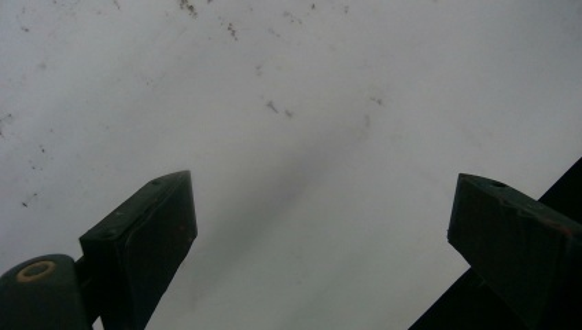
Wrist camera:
What's the depth of point (512, 58) in this frame?
Answer: around 21.2 cm
From where the camera stands, is point (383, 241) or point (192, 73) closer?
Answer: point (192, 73)
depth check: point (212, 173) beyond point (408, 212)?
Answer: no
How far is the bare sheet at (309, 103) from me, looking through this camera?
Answer: around 19.1 cm
i need the depth for point (493, 46)
Answer: around 20.8 cm
